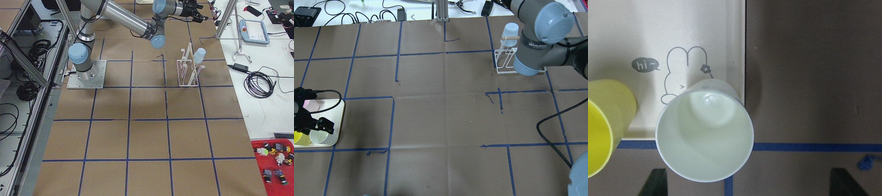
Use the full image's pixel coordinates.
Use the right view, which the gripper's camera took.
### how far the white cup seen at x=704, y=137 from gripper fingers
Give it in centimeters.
11.3

